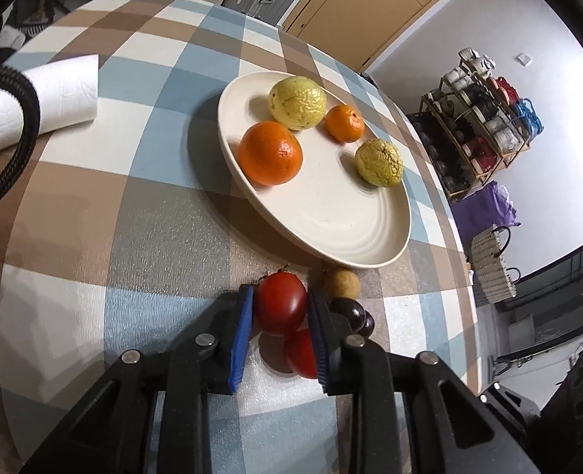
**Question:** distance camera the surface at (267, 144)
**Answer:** About 134 millimeters.

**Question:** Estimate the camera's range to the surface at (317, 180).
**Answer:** About 200 millimeters.

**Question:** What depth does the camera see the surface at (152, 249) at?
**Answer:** About 113 millimeters.

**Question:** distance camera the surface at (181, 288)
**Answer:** About 114 millimeters.

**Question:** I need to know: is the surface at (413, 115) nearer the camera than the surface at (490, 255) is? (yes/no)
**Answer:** No.

